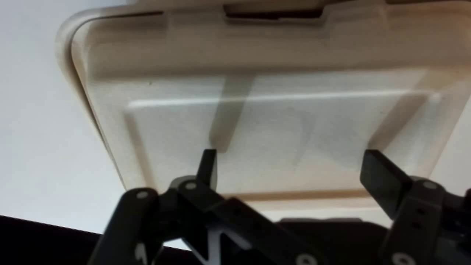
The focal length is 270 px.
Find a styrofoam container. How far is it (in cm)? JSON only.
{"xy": [287, 92], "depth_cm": 13.5}
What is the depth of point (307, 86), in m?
0.133
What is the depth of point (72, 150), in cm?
25.3
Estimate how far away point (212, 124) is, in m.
0.150
